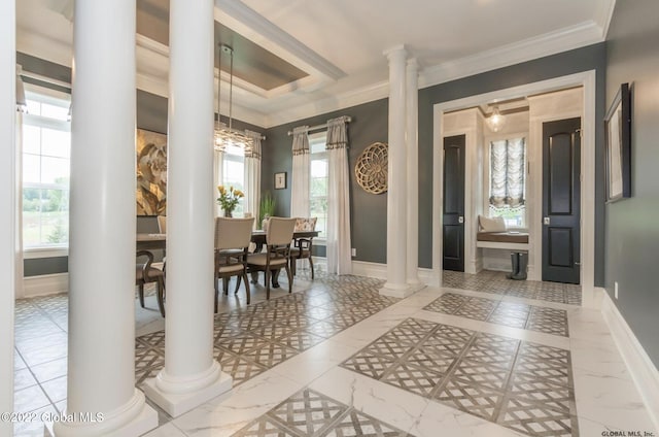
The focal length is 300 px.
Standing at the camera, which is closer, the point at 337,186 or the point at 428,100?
the point at 428,100

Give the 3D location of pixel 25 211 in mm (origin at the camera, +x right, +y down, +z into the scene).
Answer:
(-3637, -80, 3633)

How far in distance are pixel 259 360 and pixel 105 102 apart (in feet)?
5.67

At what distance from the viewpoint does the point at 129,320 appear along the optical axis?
1348 millimetres

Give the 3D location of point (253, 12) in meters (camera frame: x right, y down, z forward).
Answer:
(-0.79, -2.15, 3.18)

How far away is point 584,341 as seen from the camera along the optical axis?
242 cm

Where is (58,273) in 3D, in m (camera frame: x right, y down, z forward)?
(-3.41, 0.69, 3.82)

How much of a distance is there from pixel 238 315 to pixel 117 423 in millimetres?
1728

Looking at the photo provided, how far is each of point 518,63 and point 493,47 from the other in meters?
0.36

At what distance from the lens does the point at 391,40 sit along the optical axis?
3.68m

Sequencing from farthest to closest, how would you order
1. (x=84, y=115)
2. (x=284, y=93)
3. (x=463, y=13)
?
(x=284, y=93)
(x=463, y=13)
(x=84, y=115)

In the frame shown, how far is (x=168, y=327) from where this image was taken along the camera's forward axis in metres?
1.60

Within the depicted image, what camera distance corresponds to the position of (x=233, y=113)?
5750 millimetres

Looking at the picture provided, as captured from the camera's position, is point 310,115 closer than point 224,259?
No

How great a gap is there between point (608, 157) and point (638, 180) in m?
1.16

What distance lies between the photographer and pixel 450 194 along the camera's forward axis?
5.76 metres

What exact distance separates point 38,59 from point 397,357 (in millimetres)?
5162

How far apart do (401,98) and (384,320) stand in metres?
2.71

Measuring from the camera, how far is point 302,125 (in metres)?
5.91

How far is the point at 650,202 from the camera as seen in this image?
70.4 inches

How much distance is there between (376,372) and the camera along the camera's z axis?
1.93 metres

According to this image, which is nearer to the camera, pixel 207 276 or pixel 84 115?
pixel 84 115

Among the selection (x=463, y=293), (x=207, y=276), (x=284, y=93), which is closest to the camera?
(x=207, y=276)
